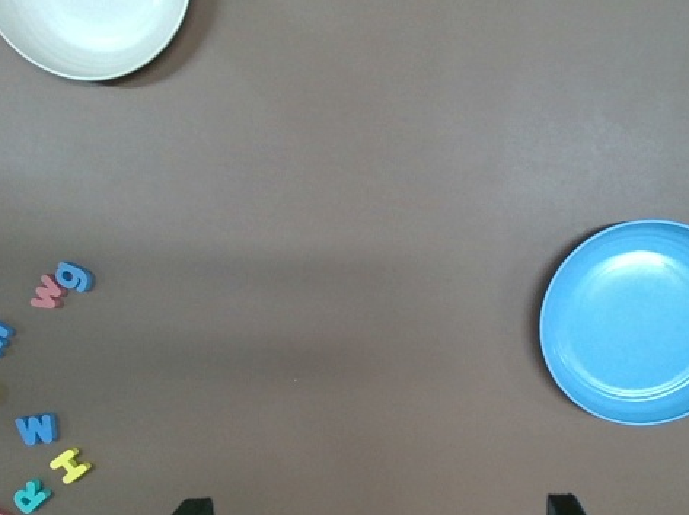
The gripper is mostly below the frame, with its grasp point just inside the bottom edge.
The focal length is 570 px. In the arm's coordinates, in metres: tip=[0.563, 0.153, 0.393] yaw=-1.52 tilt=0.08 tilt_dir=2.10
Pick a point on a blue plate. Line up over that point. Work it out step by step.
Blue plate: at (647, 307)
Spot straight below the gripper: (432, 299)
Offset right in the image ≈ 0.207 m
Offset up in the image ≈ -0.009 m
Image right, in the arm's axes = (cos(yaw), sin(yaw)) = (cos(-1.52), sin(-1.52)) = (0.051, -0.999)
Image up, in the arm's axes = (-sin(yaw), cos(yaw)) = (0.999, 0.051)
Move = offset right × image right + offset up × image up = 0.207 × (0.051, -0.999) + (-0.009) × (0.999, 0.051) = (0.002, -0.207) m
New position = tip + move = (0.563, 0.153) + (0.002, -0.207) = (0.565, -0.054) m
Distance to move = √(0.002² + (-0.207)²) = 0.207 m
Already lined up (within 0.02 m)? 0.207 ≥ 0.02, so no
